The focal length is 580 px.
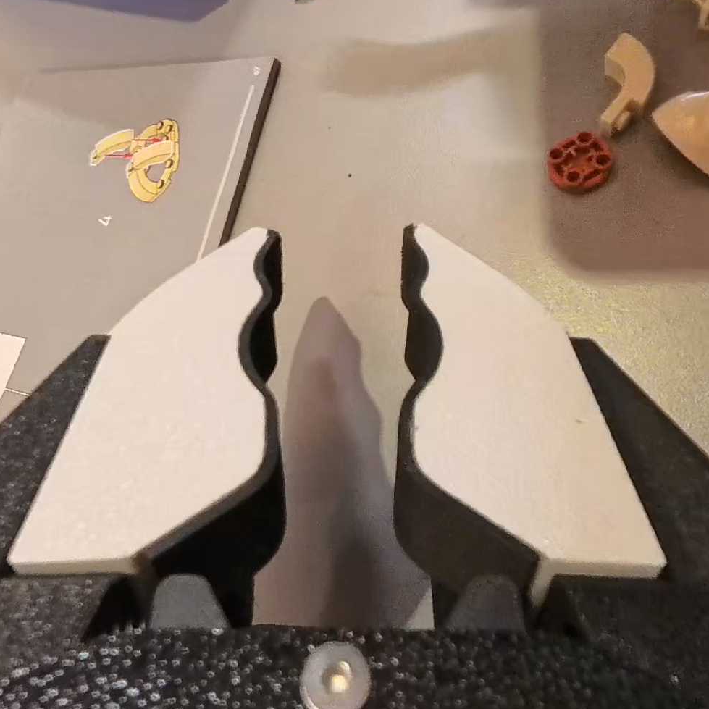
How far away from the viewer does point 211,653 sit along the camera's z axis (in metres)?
0.054

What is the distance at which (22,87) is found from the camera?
237 mm

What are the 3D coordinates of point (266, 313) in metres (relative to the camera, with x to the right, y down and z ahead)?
(-0.015, -0.008, 0.100)

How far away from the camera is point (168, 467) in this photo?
7.4cm

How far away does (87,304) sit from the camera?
19.5cm

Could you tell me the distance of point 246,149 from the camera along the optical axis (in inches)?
7.30

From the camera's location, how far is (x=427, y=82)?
171 millimetres

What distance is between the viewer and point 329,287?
0.167m

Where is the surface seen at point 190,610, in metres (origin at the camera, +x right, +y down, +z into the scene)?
(-0.016, 0.024, 0.060)

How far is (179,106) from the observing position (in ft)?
0.662

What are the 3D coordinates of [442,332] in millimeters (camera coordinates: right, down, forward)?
(14, -4, 95)

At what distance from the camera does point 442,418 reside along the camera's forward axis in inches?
3.18
